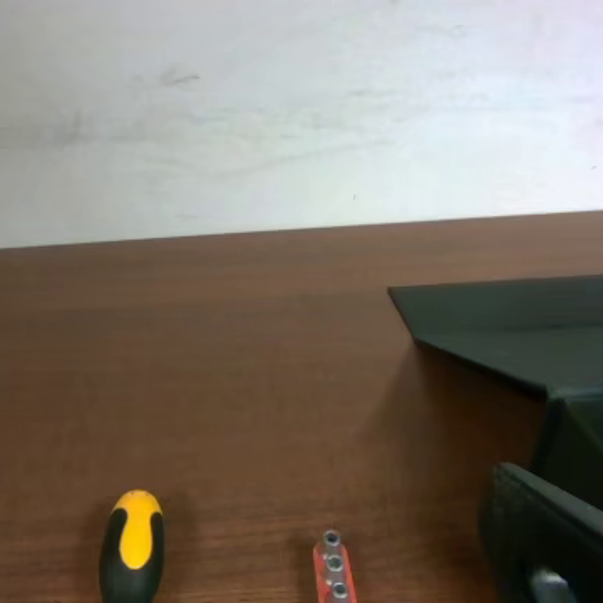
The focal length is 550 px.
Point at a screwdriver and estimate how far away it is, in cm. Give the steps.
Pixel: (133, 546)
Edge pixels: (103, 546), (163, 546)
Size in pixels = 163 − 103 = 60 px
True size ≈ 2.7 cm
Depth = focal length × true size ÷ size in pixels = 550 × 2.7 ÷ 60 = 24.8 cm
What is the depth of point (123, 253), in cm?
59.0
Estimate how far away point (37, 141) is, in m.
0.56
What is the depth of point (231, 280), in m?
0.53
